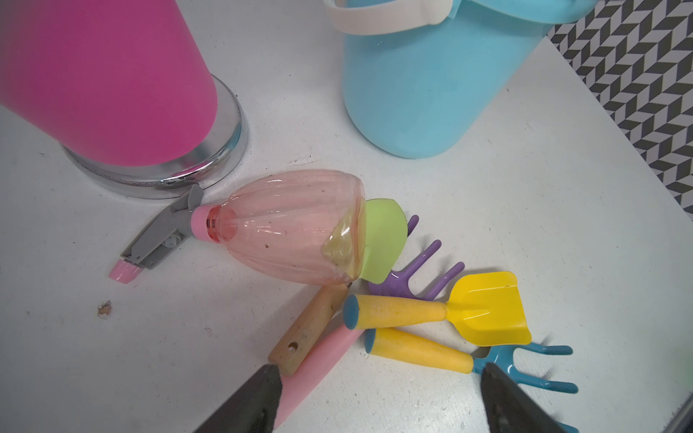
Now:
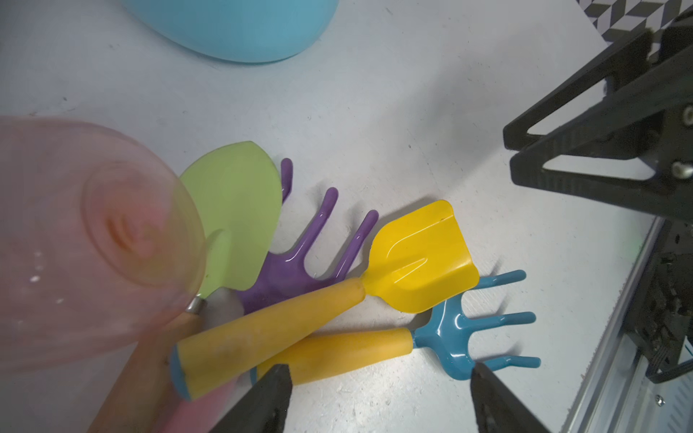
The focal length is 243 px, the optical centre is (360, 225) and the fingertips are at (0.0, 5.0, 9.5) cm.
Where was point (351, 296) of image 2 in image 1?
[438, 312]
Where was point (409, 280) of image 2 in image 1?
[474, 321]
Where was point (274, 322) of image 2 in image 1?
[398, 305]
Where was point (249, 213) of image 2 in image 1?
[385, 240]
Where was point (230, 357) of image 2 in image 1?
[377, 313]
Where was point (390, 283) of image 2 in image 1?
[461, 318]
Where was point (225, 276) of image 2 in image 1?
[365, 272]
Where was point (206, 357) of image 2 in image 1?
[368, 306]
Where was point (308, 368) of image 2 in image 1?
[397, 349]
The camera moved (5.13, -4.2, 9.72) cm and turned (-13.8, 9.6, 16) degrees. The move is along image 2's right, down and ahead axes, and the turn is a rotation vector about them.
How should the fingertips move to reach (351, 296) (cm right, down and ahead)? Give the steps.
Match in image 1: (438, 312)
Lens distortion: small
Without the rotation = (438, 312) rotated by (13.8, -9.6, -16) degrees = (404, 231)
Shift in y = 231 − 296 = -65 px
Pixels from centre = 231 − 225 = 6 px
Depth = (focal length × move down − pixels from centre × move ahead) / shift = (243 × (-4.2) − 6 × 9.72) / (-65) = (-1020.6 − 58.32) / (-65) = -1078.92 / (-65) = 16.6 cm
Right of the camera ≈ -0.6 cm
Down from the camera ≈ 4.5 cm
Offset = (right, down, depth) − fingertips = (-0.6, 4.5, 16.6) − (0.0, 5.0, 9.5) = (-0.6, -0.5, 7.1) cm
If I closed now, would that point be between the fingertips? no
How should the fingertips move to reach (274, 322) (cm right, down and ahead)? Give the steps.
Match in image 1: (398, 305)
Lens distortion: small
Without the rotation = (398, 305) rotated by (13.8, -9.6, -16) degrees = (368, 237)
Shift in x = 368 − 274 = 94 px
Pixels from centre = 368 − 360 = 8 px
Depth = (focal length × move right − pixels from centre × move ahead) / shift = (243 × 5.13 − 8 × 9.72) / 94 = (1246.59 − 77.76) / 94 = 1168.83 / 94 = 12.4 cm
Right of the camera ≈ -4.4 cm
Down from the camera ≈ 4.6 cm
Offset = (right, down, depth) − fingertips = (-4.4, 4.6, 12.4) − (0.0, 5.0, 9.5) = (-4.4, -0.4, 2.9) cm
If I closed now, would that point be between the fingertips? no
